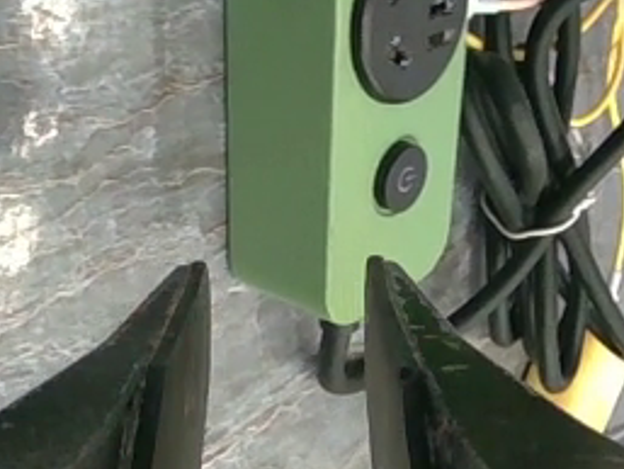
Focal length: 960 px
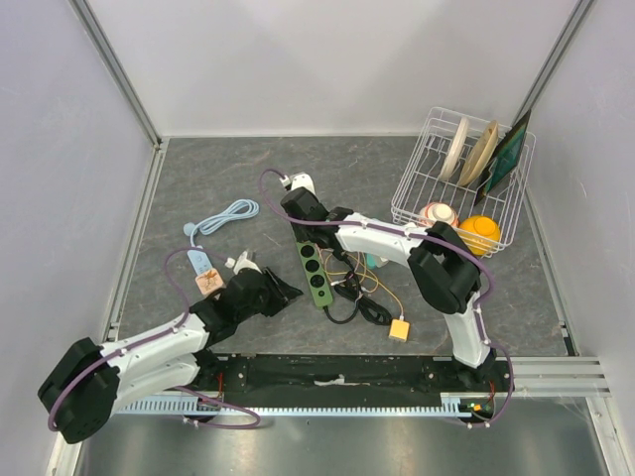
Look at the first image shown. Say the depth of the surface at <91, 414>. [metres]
Roughly 0.089 m.
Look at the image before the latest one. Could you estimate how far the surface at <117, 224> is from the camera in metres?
Roughly 0.184 m.
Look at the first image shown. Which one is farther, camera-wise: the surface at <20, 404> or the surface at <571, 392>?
The surface at <571, 392>.
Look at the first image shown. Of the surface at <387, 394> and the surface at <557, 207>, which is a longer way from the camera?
The surface at <557, 207>.
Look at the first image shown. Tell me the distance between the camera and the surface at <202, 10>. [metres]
Roughly 0.183 m.
